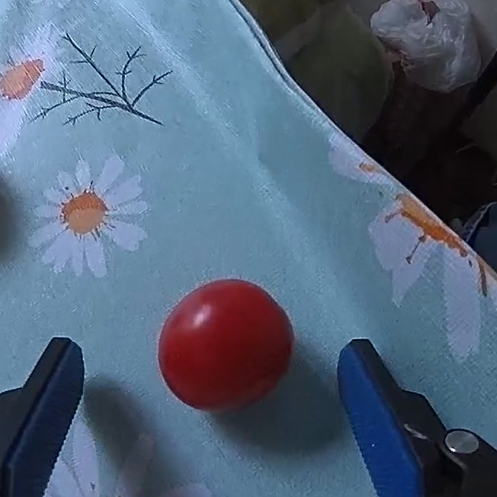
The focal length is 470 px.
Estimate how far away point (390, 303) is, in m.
0.10
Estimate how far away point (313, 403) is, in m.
0.12
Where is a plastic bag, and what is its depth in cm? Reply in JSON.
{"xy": [424, 24], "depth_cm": 52.7}
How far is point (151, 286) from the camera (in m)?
0.14
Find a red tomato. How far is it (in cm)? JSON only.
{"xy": [225, 343], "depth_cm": 10.2}
